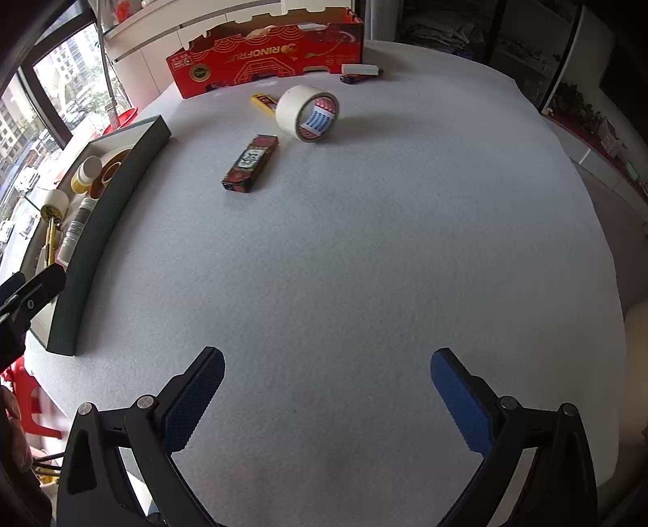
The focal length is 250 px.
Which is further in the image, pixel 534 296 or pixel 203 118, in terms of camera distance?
pixel 203 118

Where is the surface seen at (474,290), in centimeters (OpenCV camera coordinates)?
(10.3, 0.9, 15.2)

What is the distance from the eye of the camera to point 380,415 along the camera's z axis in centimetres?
12.7

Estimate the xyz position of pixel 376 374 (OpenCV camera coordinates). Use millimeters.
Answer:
(29, 57, 136)

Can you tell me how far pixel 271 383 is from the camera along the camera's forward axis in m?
0.135

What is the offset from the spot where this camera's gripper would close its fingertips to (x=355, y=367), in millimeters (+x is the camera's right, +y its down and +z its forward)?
(16, 16, 9)

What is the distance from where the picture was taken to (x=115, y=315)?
152 millimetres

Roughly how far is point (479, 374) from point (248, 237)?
7.27 inches

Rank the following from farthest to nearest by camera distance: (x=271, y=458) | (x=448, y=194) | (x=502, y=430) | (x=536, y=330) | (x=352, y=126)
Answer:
(x=352, y=126)
(x=448, y=194)
(x=536, y=330)
(x=271, y=458)
(x=502, y=430)

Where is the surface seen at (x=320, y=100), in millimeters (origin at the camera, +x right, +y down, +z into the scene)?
(-6, -165, 191)

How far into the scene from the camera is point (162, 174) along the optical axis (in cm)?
20.7

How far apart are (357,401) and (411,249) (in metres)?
0.105

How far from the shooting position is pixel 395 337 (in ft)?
0.471

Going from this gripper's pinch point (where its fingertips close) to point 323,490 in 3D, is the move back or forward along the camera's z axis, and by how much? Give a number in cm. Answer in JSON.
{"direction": "back", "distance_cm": 2.1}

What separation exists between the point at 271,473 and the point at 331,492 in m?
0.038

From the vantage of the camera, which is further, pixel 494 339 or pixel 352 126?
pixel 352 126

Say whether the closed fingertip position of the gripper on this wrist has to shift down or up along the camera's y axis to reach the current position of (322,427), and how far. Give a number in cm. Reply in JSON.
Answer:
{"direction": "down", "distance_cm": 5.0}

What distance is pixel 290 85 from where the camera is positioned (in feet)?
0.863

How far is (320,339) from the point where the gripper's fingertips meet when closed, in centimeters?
1.6

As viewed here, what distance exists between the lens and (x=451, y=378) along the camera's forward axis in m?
0.086

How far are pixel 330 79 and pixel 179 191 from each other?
25.2 cm

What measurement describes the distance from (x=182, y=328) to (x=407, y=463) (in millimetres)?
170

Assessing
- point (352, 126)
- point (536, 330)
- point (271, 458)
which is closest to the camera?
point (271, 458)

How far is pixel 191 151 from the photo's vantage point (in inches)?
8.55

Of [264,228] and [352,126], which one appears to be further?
[352,126]

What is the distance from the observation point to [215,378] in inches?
3.79

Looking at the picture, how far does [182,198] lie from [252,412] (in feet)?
0.607
